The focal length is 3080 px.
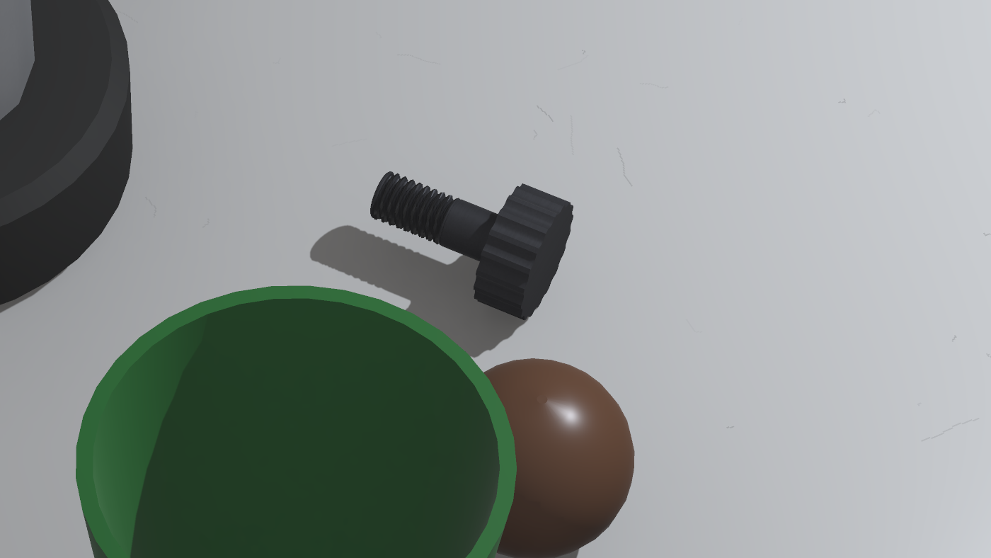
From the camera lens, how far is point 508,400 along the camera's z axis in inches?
25.27

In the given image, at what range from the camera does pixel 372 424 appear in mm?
585

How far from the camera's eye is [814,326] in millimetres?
713

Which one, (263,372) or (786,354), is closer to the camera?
(263,372)

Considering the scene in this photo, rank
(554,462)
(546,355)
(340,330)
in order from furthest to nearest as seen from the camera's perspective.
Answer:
1. (546,355)
2. (554,462)
3. (340,330)

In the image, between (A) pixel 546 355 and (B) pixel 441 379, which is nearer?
(B) pixel 441 379

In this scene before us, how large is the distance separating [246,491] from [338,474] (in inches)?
0.72

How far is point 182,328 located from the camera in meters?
0.560

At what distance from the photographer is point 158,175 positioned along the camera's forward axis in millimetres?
728

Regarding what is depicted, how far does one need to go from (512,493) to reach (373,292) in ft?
0.575

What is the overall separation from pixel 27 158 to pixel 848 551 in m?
0.200

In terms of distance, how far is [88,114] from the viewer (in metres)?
0.692

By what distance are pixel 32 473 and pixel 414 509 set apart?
117 millimetres

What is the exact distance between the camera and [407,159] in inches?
28.98

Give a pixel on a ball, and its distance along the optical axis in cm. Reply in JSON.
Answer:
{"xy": [561, 457], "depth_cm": 63.7}

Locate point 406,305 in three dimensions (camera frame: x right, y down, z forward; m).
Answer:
(-0.020, 0.006, 0.709)

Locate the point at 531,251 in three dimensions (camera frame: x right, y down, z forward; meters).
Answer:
(0.008, -0.006, 0.687)

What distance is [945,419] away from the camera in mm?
699
